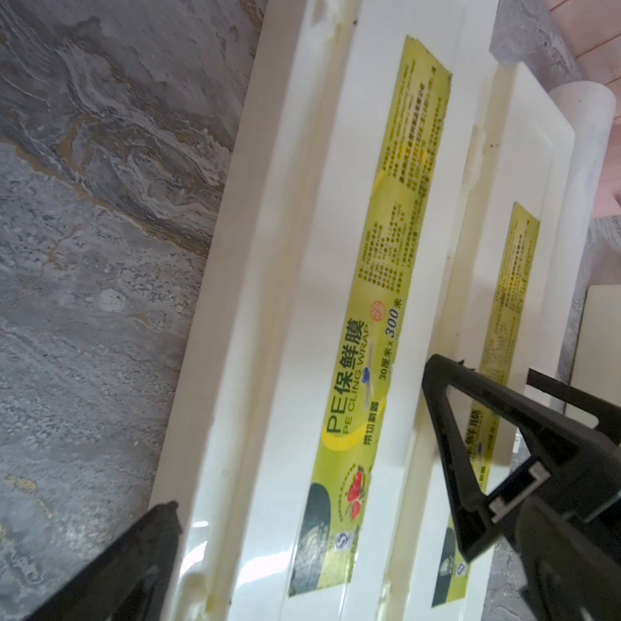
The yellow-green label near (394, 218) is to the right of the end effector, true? yes
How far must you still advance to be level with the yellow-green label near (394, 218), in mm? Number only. 85
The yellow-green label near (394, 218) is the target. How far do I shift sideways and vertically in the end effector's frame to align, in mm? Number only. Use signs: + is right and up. [20, 57]
